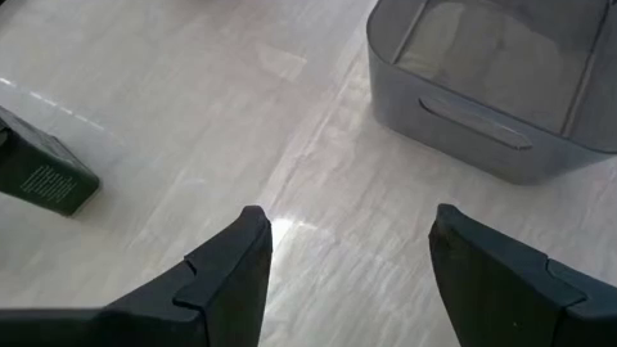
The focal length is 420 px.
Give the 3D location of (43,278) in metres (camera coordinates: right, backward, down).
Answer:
(-0.163, -0.258, 0.064)

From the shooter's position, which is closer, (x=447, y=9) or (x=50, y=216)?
(x=50, y=216)

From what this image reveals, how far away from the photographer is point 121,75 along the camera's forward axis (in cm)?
30.1

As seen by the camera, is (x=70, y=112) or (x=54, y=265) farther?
(x=70, y=112)

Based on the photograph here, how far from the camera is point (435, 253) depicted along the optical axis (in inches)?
4.00

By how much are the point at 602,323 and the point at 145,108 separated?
0.952 ft

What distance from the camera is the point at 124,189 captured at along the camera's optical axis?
273 mm

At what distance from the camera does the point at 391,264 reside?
0.247 m

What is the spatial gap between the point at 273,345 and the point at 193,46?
21.2cm

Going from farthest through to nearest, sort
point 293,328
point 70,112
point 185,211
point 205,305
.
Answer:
point 70,112 → point 185,211 → point 293,328 → point 205,305

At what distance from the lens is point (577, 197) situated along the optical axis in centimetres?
25.3

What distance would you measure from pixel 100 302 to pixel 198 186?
0.291 feet

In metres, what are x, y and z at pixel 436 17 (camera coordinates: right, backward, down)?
(0.094, -0.299, -0.114)

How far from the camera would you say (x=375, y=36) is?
218 mm

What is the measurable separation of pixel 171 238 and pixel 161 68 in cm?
12.5

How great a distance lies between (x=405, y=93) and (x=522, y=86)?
0.115 metres

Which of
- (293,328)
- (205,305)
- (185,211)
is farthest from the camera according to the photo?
(185,211)

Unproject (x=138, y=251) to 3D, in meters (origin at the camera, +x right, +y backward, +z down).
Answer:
(-0.105, -0.259, 0.048)

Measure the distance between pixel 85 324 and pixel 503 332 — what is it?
0.218 ft

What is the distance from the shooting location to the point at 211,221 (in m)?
0.262

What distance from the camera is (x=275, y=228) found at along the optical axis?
0.259 metres

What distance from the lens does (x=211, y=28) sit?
309 millimetres

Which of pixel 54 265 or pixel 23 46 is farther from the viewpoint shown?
pixel 23 46
